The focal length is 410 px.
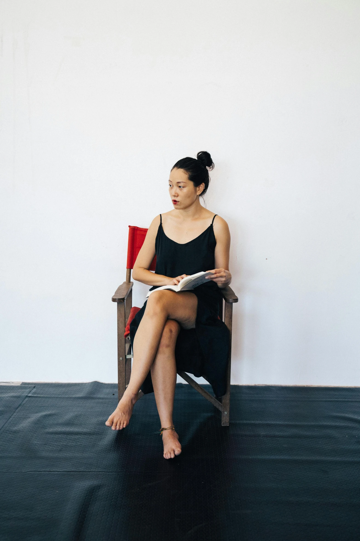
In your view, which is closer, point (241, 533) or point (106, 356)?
point (241, 533)

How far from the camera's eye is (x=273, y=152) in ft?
7.83

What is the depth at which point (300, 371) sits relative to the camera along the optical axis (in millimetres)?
2580

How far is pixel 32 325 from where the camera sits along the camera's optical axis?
8.37 ft

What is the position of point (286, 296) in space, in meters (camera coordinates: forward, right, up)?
(2.53, 0.67, -0.16)

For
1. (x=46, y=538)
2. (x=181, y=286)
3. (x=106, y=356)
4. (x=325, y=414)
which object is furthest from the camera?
(x=106, y=356)

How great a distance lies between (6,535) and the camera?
1311 mm

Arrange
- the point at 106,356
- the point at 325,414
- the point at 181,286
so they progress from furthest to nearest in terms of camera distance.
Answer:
the point at 106,356 → the point at 325,414 → the point at 181,286

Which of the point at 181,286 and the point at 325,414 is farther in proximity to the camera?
the point at 325,414

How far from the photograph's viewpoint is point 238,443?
74.2 inches

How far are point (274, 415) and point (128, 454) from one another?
834mm

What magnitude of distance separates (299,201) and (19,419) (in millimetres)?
1965

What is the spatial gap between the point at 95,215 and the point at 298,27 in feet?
5.20

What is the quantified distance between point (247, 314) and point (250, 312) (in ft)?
0.09

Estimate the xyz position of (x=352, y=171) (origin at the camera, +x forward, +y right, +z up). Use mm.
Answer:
(2416, 1025, 591)

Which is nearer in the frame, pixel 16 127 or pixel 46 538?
pixel 46 538

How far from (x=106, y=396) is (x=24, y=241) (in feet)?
3.46

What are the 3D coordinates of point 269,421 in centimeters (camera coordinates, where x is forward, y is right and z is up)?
(210, 46, -78)

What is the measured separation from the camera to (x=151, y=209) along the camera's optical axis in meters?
2.45

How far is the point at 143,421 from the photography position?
209 centimetres

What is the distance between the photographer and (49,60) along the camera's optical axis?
2.31m

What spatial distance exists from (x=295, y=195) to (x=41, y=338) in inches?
71.0

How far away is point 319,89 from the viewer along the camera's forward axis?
2340 millimetres
